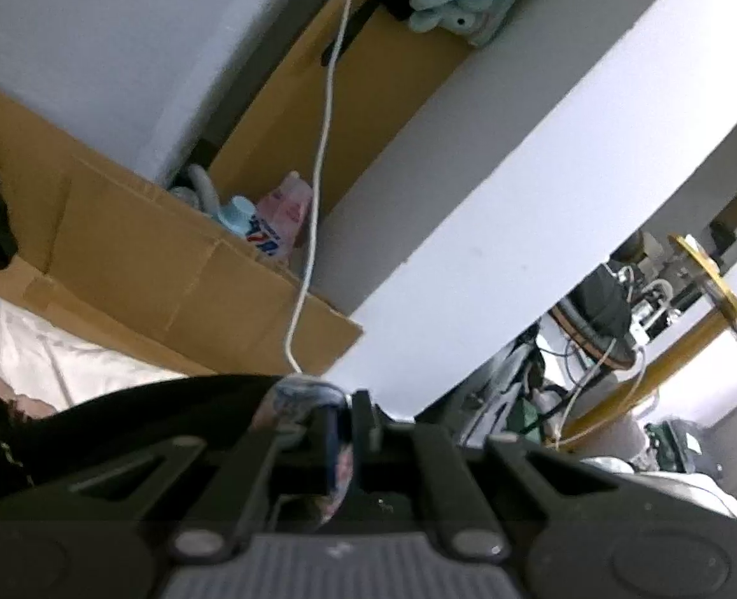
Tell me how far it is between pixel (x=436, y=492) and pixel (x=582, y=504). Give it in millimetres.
25 millimetres
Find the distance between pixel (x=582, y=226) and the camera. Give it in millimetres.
563 millimetres
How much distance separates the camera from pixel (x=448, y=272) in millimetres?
592 millimetres
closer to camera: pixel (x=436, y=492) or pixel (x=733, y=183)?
pixel (x=436, y=492)
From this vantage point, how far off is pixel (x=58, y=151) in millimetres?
479 millimetres
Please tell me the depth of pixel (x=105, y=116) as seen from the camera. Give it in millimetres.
503 millimetres
